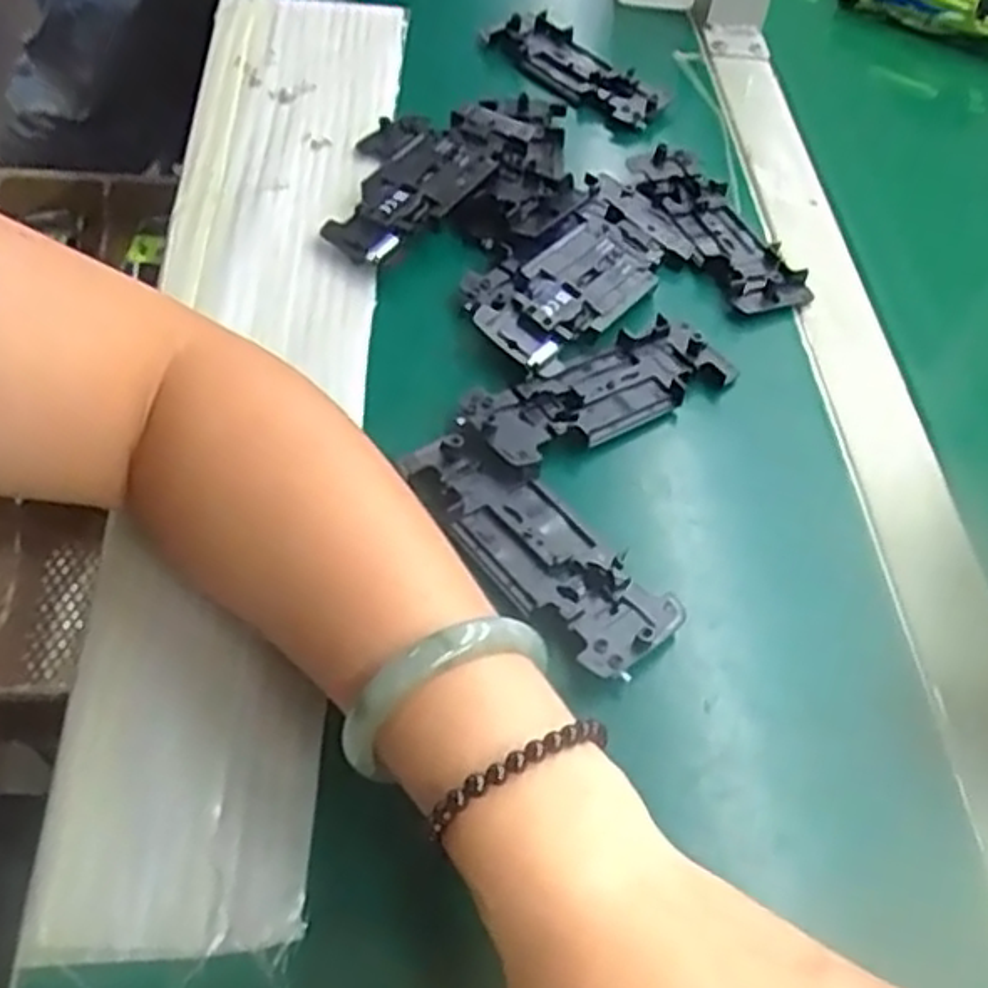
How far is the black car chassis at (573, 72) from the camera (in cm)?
56.6
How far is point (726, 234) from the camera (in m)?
0.48
